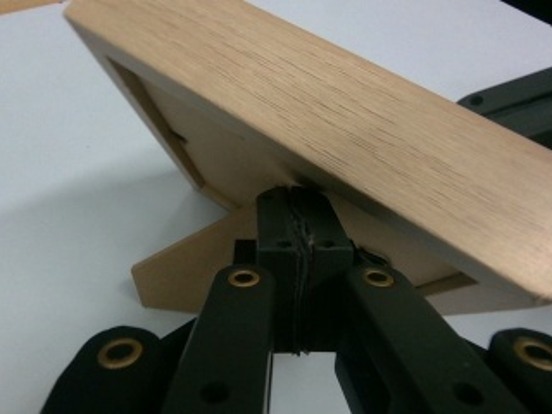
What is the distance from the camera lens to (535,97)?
90mm

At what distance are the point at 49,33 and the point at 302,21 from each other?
0.676 feet

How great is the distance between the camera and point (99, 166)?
0.658 feet

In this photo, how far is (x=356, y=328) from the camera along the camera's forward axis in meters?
0.07

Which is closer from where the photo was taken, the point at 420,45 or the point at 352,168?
the point at 352,168

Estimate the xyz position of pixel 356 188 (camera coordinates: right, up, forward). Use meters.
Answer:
(0.015, 0.003, 0.070)

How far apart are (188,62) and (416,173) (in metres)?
0.06

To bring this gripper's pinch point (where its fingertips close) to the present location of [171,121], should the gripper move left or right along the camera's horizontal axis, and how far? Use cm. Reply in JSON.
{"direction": "left", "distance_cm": 3.9}

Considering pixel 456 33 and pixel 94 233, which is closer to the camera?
pixel 94 233

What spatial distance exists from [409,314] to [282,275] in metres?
0.02

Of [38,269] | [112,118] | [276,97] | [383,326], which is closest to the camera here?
[383,326]

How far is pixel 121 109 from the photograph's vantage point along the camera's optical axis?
0.753ft

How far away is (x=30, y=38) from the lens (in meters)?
0.26

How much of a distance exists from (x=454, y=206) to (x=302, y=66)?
1.74 inches

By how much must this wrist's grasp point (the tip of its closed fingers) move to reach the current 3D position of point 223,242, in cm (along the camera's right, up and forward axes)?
(-2.2, -0.5, 2.1)

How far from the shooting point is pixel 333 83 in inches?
3.31

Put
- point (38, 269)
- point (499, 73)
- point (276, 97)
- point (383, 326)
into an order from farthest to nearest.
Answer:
point (499, 73) > point (38, 269) > point (276, 97) > point (383, 326)

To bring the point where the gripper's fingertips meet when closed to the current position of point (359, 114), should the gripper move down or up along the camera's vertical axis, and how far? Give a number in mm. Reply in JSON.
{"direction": "up", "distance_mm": 27}

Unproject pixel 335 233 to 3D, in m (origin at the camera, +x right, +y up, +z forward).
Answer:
(0.012, -0.005, 0.076)

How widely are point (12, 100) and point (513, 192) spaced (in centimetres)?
25.9

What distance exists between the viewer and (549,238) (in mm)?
74

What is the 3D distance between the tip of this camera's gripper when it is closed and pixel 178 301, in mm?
69

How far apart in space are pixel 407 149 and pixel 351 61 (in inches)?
1.08

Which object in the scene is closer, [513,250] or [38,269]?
[513,250]

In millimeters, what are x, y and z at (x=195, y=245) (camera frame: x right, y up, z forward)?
(-30, -14, 138)

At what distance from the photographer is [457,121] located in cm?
7.2

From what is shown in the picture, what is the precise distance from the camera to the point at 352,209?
0.292ft
